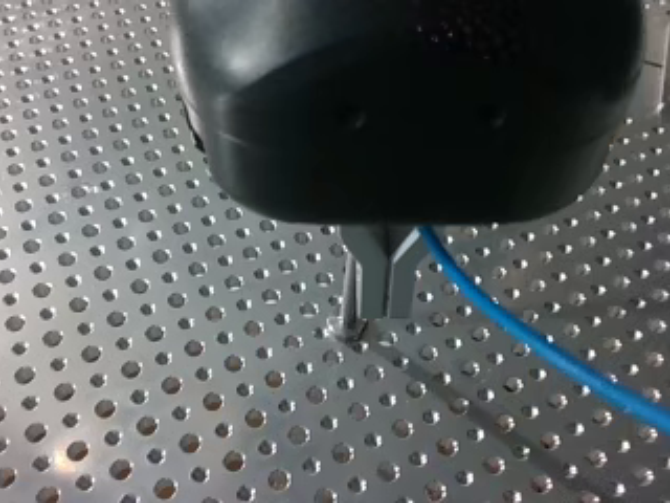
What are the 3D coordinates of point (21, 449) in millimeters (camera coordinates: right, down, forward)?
(-127, 80, 258)

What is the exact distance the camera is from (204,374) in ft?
0.938

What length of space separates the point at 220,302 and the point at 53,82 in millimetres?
193

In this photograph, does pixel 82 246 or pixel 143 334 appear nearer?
pixel 143 334

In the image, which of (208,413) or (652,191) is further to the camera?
(652,191)

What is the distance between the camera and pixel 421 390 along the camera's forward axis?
285 mm

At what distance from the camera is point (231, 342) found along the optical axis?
0.293 metres

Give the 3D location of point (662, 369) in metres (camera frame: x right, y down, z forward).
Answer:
(0.154, 0.056, 0.297)

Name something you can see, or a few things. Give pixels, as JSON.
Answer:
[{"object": "blue cable", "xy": [557, 363]}]

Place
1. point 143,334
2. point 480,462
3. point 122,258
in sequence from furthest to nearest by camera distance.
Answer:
point 122,258
point 143,334
point 480,462

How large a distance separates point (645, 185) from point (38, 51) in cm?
38.2

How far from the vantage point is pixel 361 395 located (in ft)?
0.921

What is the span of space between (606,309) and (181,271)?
0.696ft

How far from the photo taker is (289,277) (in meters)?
0.317

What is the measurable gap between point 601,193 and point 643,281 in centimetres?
6.3

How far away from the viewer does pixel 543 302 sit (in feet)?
1.038

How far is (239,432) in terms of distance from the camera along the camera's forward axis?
0.267 meters

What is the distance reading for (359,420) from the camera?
10.80 inches
